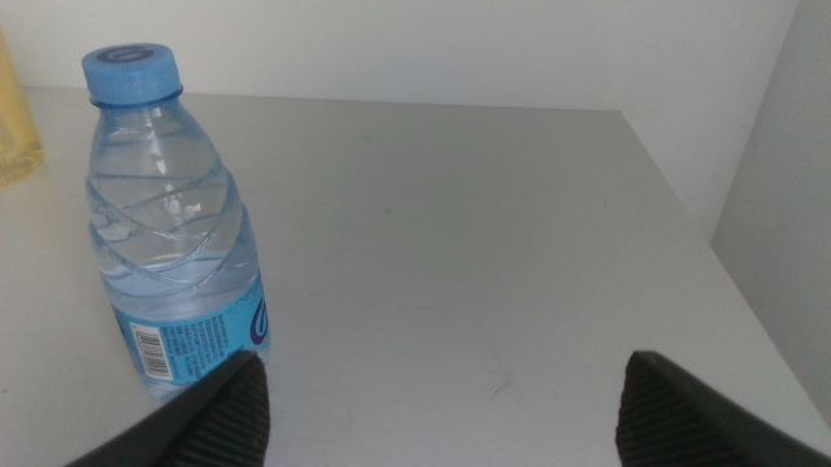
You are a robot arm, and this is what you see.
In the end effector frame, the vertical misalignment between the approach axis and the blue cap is 5 cm up.
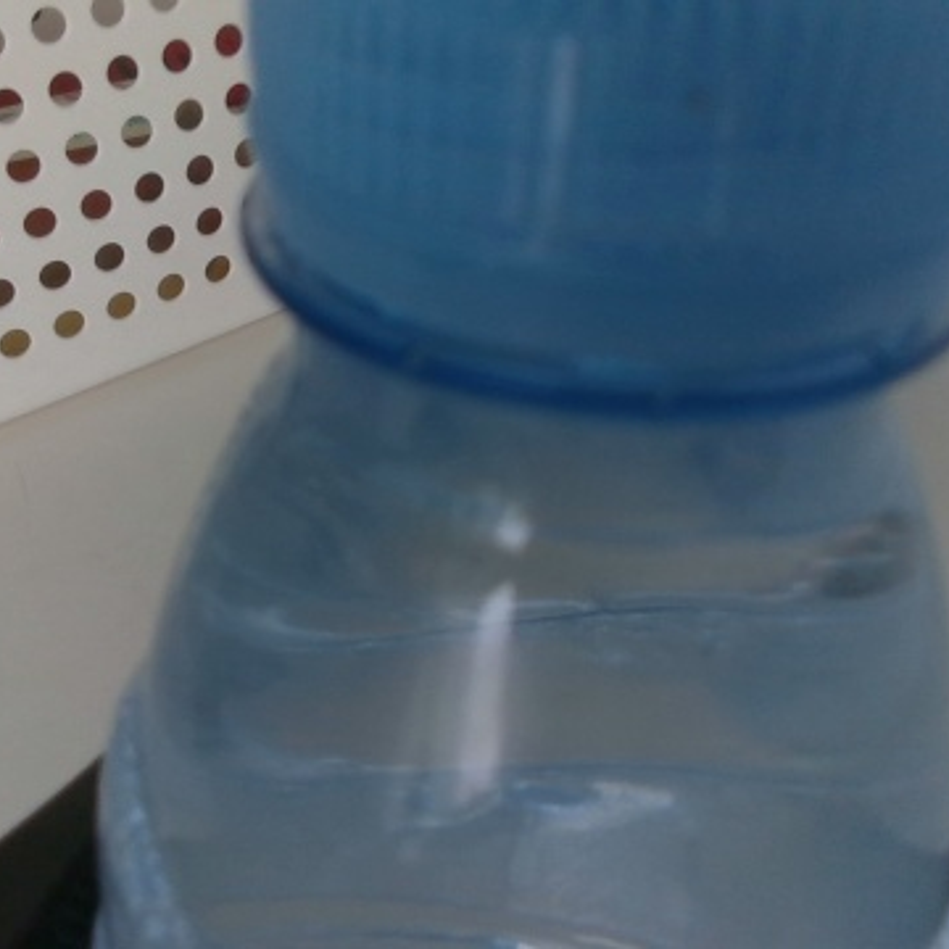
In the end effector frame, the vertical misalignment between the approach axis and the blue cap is 2 cm up.
